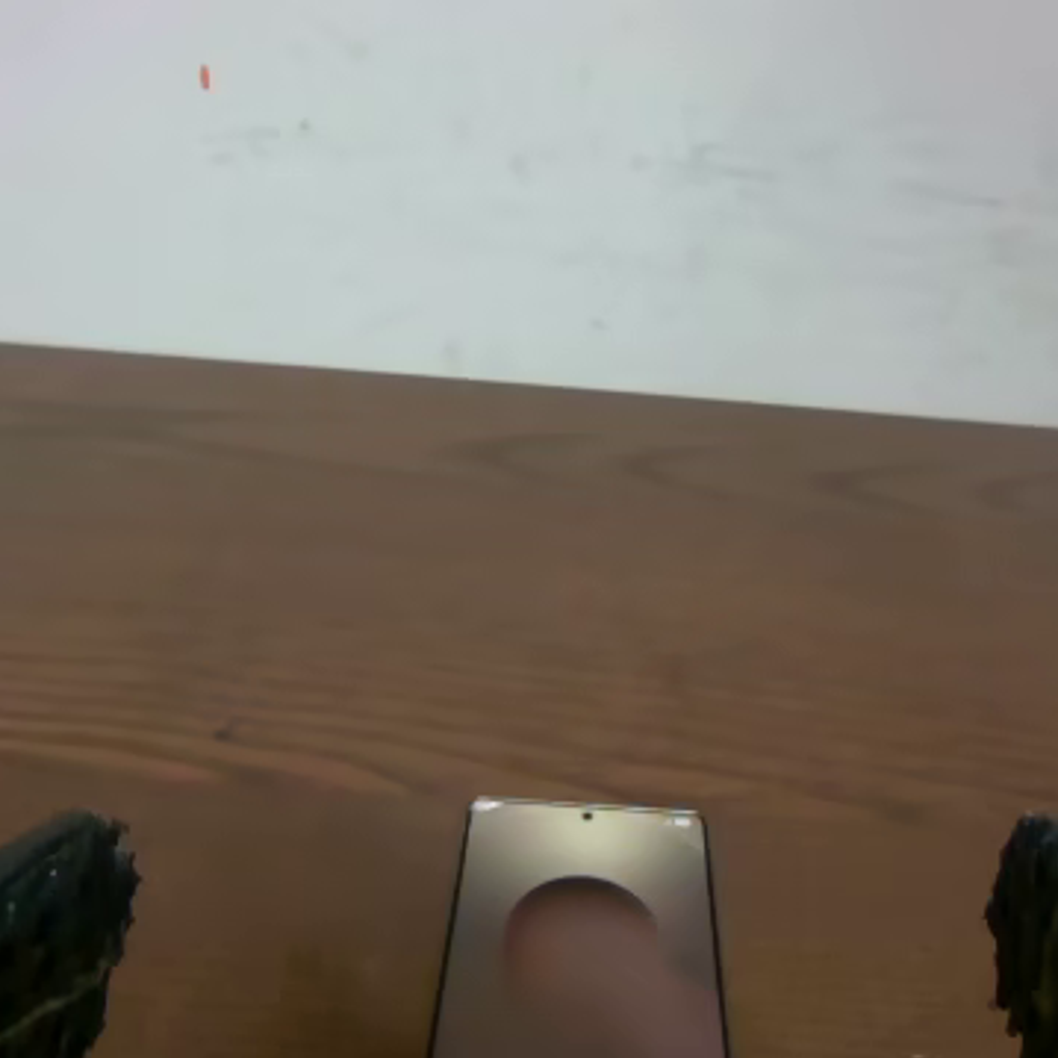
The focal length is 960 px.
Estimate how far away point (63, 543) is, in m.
0.428
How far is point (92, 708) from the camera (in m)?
0.343
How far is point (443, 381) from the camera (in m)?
0.614
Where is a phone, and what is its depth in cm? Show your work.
Position in the image: (579, 982)
Endpoints: (449, 929), (714, 929)
Span in pixels = 714 − 449 = 265 px
Physical span ≈ 7.8 cm
Distance = focal length × physical span ÷ span in pixels = 960 × 7.8 ÷ 265 = 28.3 cm
